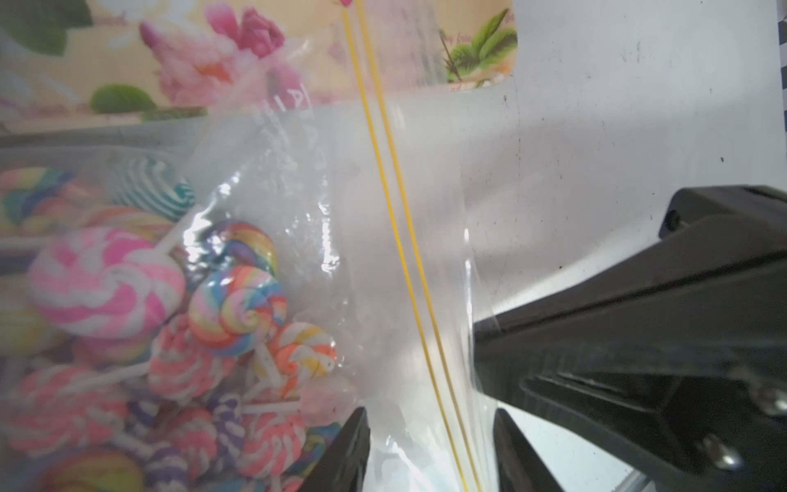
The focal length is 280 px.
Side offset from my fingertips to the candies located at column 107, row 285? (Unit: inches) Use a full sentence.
The horizontal offset in the image from the tool tip to the candies located at column 107, row 285 is 3.3 inches to the left.
